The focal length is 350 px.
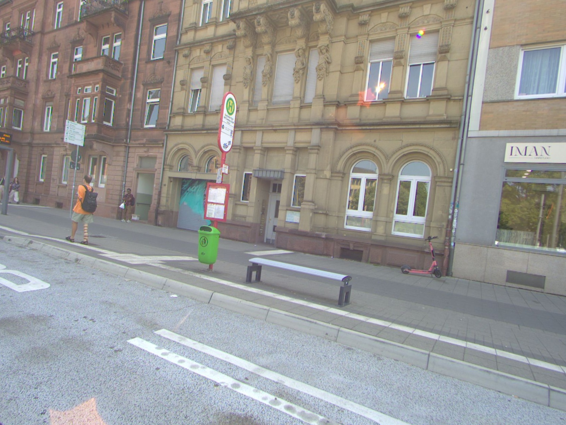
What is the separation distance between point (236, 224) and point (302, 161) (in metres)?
3.81

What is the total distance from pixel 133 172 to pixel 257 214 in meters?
8.63

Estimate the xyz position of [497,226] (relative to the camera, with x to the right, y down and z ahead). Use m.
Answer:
(6.54, 0.41, 11.06)

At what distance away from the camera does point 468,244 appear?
11.3 meters

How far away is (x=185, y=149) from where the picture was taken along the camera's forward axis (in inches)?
696

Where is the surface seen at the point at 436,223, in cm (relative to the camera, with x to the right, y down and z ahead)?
(504, 36, 1183)

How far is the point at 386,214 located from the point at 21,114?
29.3 meters

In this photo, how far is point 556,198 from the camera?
1509 cm

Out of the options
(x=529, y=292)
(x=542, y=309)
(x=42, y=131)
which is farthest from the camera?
(x=42, y=131)

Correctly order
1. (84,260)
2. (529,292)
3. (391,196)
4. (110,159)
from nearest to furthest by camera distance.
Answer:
(84,260)
(529,292)
(391,196)
(110,159)

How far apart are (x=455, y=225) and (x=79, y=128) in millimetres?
16949

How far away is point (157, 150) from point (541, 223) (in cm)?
2091

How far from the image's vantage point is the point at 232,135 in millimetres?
7341

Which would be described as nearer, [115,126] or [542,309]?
[542,309]

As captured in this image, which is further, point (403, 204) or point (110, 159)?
point (110, 159)

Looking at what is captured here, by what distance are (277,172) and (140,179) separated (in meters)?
9.63

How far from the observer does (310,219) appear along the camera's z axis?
43.9ft

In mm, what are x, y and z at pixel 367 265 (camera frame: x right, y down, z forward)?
(2899, 1738, 12151)

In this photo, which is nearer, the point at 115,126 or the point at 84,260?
the point at 84,260

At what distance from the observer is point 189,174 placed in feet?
56.3

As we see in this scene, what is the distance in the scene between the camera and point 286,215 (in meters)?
14.1

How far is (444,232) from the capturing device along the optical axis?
38.5 feet

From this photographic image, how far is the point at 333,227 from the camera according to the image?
43.9 ft
